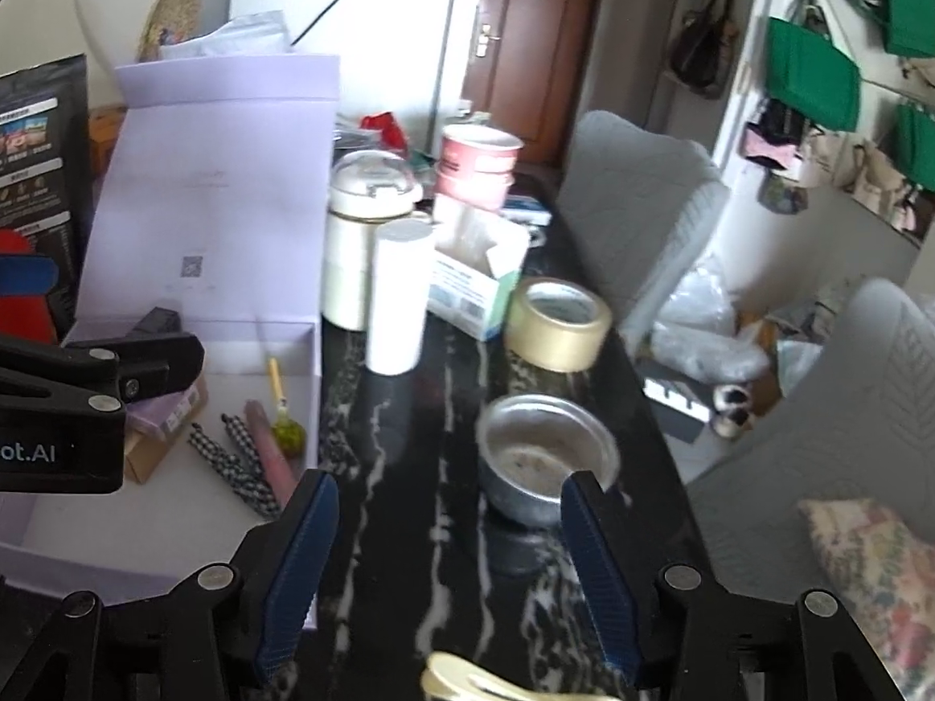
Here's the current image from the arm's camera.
[request] Turn the picture a quarter turn counterclockwise: would the tape roll be below or above the white jar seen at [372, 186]?
[reply] above
[request] An arrow in the image starts at the tape roll and ends at the white cylinder seen at [403, 243]. Ignoring vertical movement, which way does it point, left or right?
[reply] left
